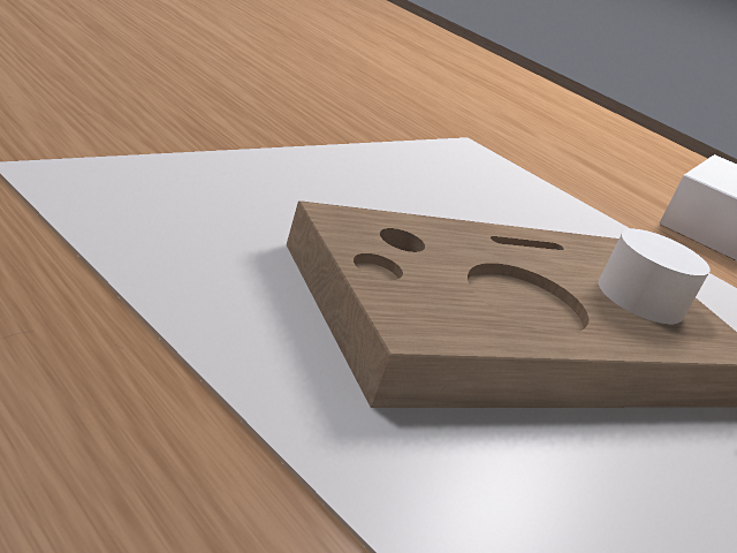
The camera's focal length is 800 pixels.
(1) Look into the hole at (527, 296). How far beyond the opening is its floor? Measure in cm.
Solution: 0.5
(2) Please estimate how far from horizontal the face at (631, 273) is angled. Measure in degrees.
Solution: 90
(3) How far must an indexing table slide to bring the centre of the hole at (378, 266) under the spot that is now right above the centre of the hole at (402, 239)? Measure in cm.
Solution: 2.9
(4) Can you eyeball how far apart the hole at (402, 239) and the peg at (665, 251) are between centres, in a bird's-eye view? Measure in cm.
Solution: 9.9
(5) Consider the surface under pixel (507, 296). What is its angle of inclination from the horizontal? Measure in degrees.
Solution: 0
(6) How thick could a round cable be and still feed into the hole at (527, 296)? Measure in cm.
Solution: 4.6
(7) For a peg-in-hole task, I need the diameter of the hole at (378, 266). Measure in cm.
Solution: 1.8
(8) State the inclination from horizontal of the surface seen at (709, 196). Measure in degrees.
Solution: 90
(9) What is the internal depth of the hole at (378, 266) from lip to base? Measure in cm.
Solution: 0.4
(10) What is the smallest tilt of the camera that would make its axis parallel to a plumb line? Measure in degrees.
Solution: 63
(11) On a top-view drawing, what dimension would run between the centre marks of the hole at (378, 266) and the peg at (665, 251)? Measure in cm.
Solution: 11.3
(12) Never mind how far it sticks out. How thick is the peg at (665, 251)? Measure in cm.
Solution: 3.5
